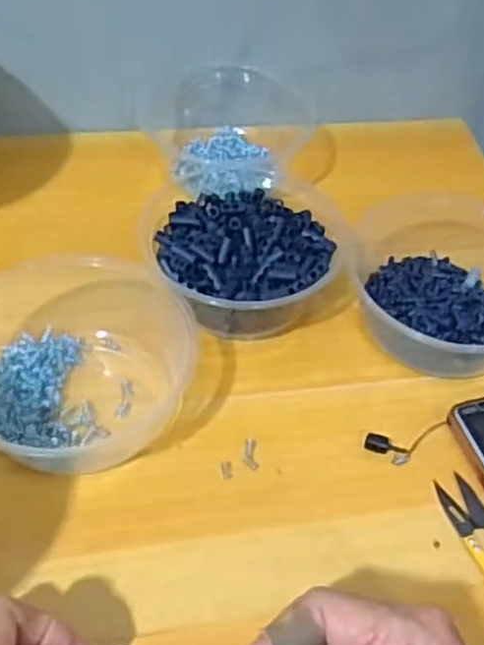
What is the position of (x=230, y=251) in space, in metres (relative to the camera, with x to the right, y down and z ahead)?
(-0.007, -0.046, 0.488)

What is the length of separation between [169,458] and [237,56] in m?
0.36

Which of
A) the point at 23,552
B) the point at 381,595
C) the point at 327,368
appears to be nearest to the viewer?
the point at 381,595

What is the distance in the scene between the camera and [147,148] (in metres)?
0.64

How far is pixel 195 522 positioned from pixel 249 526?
0.102 feet

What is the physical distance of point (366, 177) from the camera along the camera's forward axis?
644 mm

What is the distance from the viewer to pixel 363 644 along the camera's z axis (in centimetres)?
27.5

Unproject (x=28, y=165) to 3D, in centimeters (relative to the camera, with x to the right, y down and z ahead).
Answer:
(-17.5, -12.8, 62.6)

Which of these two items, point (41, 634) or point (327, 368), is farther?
point (327, 368)

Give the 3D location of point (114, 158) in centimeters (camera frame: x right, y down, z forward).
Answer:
(-10.6, -13.7, 63.7)

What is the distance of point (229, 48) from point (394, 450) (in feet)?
1.22

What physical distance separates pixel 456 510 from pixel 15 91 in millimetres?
477

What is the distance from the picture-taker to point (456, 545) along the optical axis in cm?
40.2

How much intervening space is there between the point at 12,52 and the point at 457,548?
49.5 centimetres

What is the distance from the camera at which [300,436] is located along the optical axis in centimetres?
44.7

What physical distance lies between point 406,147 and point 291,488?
370 mm

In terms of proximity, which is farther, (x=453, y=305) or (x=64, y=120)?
(x=64, y=120)

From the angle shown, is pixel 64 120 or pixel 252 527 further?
pixel 64 120

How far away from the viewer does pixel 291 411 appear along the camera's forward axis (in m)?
0.46

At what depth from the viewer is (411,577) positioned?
0.39 meters

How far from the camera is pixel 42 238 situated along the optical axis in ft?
1.93

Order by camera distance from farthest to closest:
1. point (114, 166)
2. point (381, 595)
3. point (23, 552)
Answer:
point (114, 166), point (23, 552), point (381, 595)

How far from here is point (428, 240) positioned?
22.18 inches
